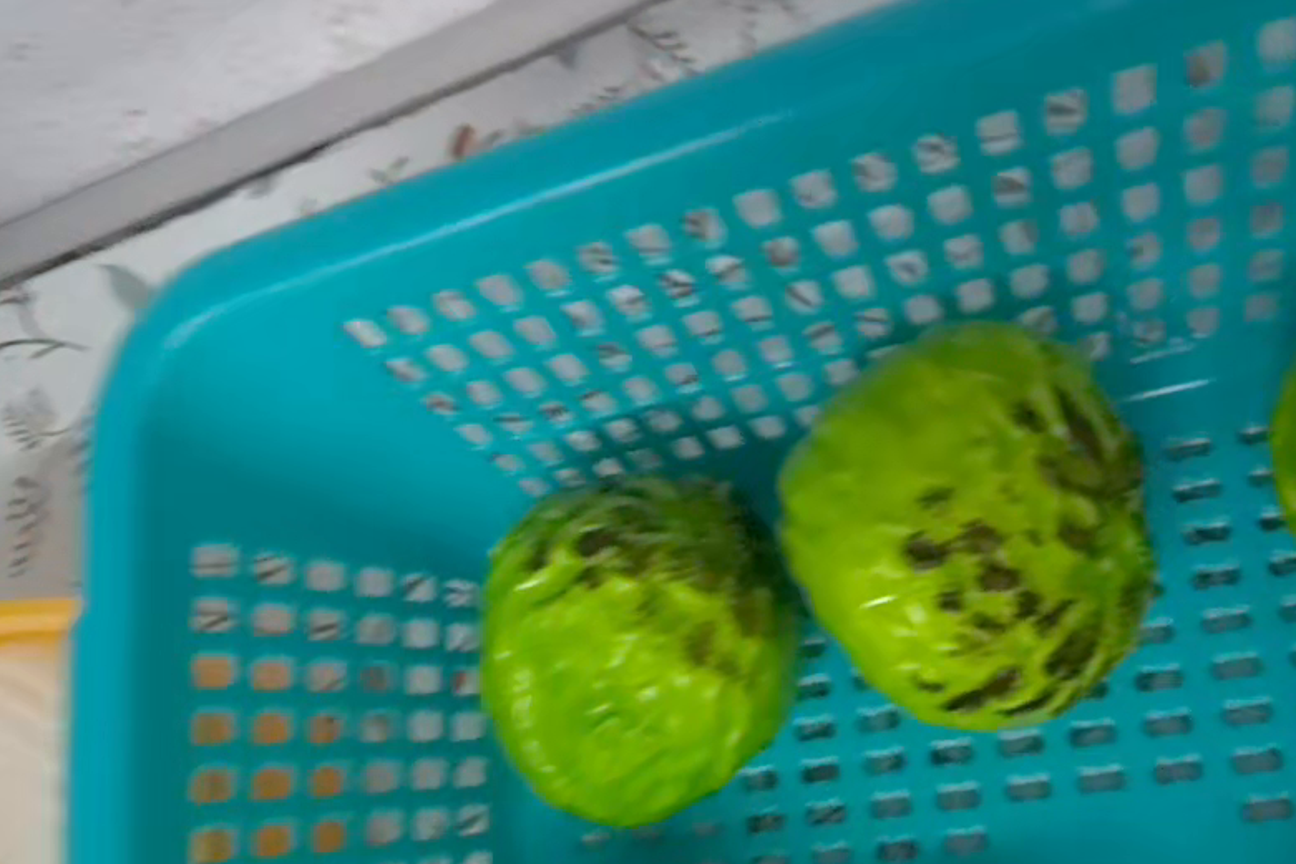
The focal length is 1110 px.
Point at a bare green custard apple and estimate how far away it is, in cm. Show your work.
Location: (964, 481)
Opposite edges: (872, 367), (1086, 696)
Size in the image = sqrt((1086 - 872)^2 + (696 - 367)^2) = 392 px
Physical size: about 6.8 cm
Distance = focal length * physical size / size in the image = 1110 * 6.8 / 392 = 19.3 cm
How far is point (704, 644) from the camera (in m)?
0.212
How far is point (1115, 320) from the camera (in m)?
0.229
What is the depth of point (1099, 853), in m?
0.235
